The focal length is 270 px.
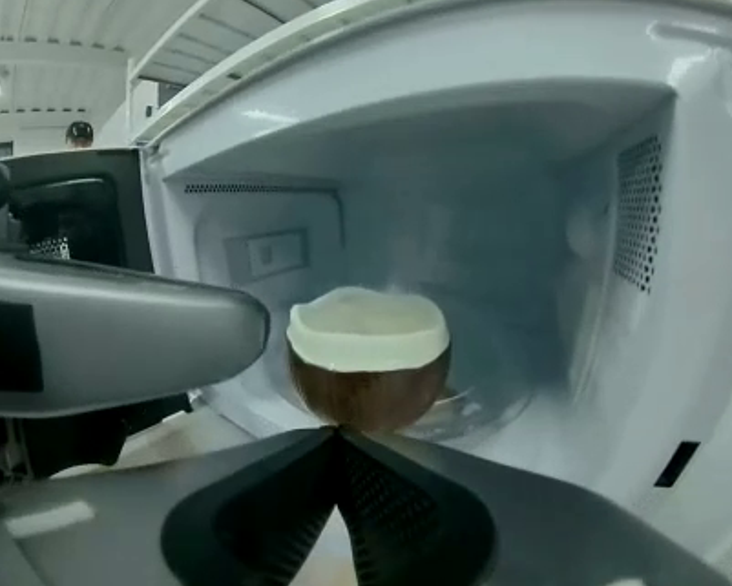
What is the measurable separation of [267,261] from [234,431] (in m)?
0.190

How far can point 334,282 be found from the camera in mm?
409

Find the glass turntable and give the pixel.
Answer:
[479,411]

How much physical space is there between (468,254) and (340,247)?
18.1 cm

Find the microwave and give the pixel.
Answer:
[716,251]

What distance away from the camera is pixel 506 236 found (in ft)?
1.011

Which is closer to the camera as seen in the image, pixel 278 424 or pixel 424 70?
pixel 424 70

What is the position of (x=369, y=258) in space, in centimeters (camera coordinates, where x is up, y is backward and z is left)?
(5.2, -40.7, -0.6)

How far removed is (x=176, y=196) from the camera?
0.180m

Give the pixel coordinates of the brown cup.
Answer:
(369,395)

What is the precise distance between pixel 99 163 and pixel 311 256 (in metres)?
0.272

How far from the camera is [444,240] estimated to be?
35.2 centimetres

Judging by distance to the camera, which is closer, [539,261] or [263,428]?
[263,428]

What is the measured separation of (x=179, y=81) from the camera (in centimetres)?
130.1

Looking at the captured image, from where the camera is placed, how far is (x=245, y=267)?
0.937ft

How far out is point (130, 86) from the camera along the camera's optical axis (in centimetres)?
107.9

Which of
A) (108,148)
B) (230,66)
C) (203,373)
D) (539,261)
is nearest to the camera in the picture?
(203,373)

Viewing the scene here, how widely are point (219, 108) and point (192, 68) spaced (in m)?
1.931

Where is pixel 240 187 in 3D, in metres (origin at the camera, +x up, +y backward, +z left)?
(0.102, -0.236, 0.119)

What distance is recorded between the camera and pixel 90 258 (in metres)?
0.145
